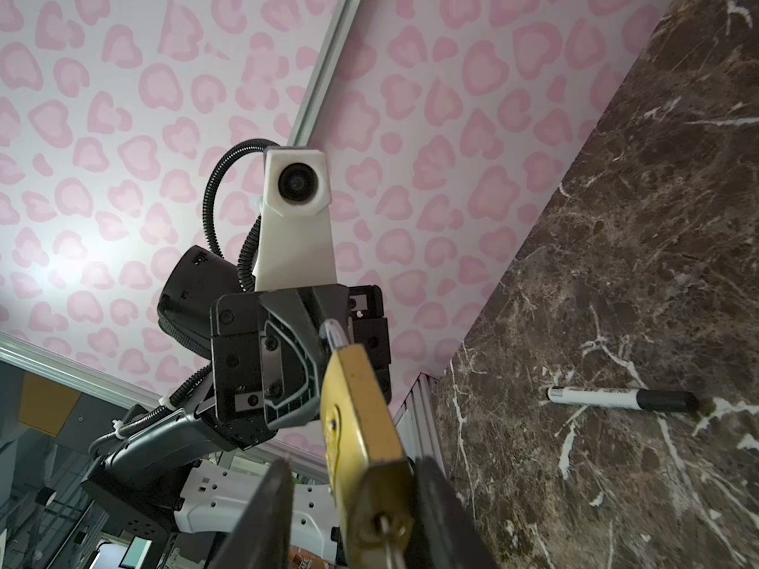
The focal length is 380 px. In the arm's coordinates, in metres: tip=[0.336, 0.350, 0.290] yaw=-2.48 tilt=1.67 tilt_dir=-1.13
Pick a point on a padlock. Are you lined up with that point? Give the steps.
Padlock: pixel (358, 427)
Spot straight below the gripper: (345, 479)
Gap right in the picture ≈ 0.016 m
Gap up in the picture ≈ -0.002 m
Picture right, in the arm's axes = (cos(yaw), sin(yaw)) = (cos(-2.48), sin(-2.48)) = (-0.789, -0.614)
Picture up, in the arm's axes = (-sin(yaw), cos(yaw)) = (0.614, -0.789)
Move = gap right × picture right + gap up × picture up = 0.016 × (-0.789, -0.614) + (-0.002) × (0.614, -0.789) = (-0.014, -0.008) m
New position = tip + move = (0.336, 0.350) + (-0.014, -0.008) = (0.322, 0.342) m
Length of the move = √((-0.014)² + (-0.008)²) = 0.016 m
Lined up (within 0.02 m)? 0.016 < 0.02, so yes
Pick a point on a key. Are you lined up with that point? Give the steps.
Key: pixel (393, 561)
Spot straight below the gripper: (345, 479)
Gap right in the picture ≈ -0.002 m
Gap up in the picture ≈ -0.014 m
Picture right, in the arm's axes = (cos(yaw), sin(yaw)) = (cos(-2.48), sin(-2.48)) = (-0.789, -0.614)
Picture up, in the arm's axes = (-sin(yaw), cos(yaw)) = (0.614, -0.789)
Move = gap right × picture right + gap up × picture up = -0.002 × (-0.789, -0.614) + (-0.014) × (0.614, -0.789) = (-0.007, 0.012) m
New position = tip + move = (0.336, 0.350) + (-0.007, 0.012) = (0.329, 0.362) m
Length of the move = √((-0.007)² + 0.012²) = 0.014 m
Lined up (within 0.02 m)? 0.014 < 0.02, so yes
